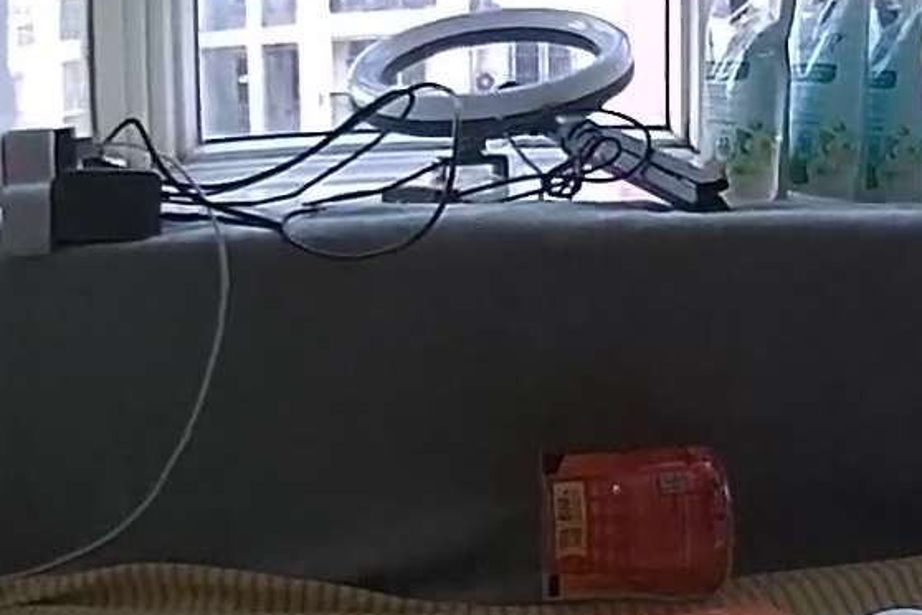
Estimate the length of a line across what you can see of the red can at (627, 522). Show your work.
Physical span ≈ 9.6 cm
Endpoints: (544, 525), (731, 520)
Span in pixels = √((731 − 544)² + (525 − 520)²) = 187 px
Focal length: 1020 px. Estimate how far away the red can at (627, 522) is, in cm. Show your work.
Distance from the camera = focal length × physical span / span in pixels = 1020 × 9.6 / 187 = 52.4 cm
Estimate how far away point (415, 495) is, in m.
0.567
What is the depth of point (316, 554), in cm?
57.0
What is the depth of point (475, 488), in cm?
57.1
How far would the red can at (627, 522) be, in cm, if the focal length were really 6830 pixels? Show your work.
Distance from the camera = focal length × physical span / span in pixels = 6830 × 9.6 / 187 = 350.6 cm
